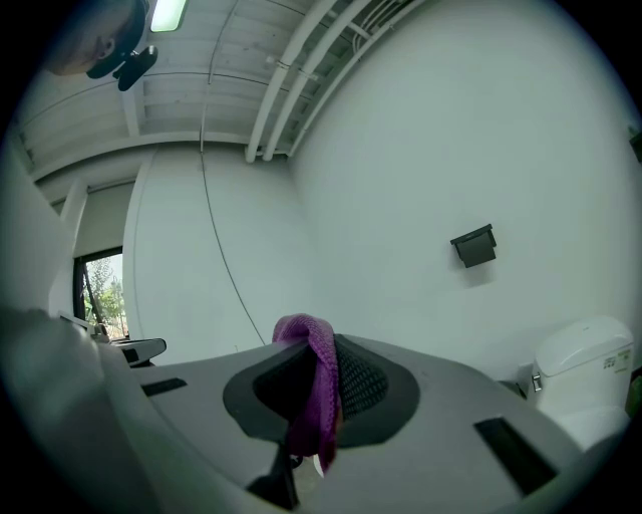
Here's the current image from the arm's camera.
[request] Find how much deeper point 272,249 is than point 390,200 in this image. [cm]
[reply] ~39 cm
[request] Would point 314,129 be more than 220 cm from the camera in this shot?
[reply] No
[request] I'd like the distance from the camera to point 184,234. [cm]
[reply] ~86 cm
[request] What's the distance from my viewpoint to point 454,321 (cm)?
[reply] ~61 cm
[request] Need depth of point 449,196 from the camera. [cm]
[reply] ~57 cm
[request] Along the viewing direction, how far away is point 308,228 (cm)?
[reply] ~149 cm
[request] dist point 390,200 to point 454,321 (cm)?
[reply] ~76 cm
[request] Point 308,228 to point 314,129, how far (cm)?
[reply] ~100 cm
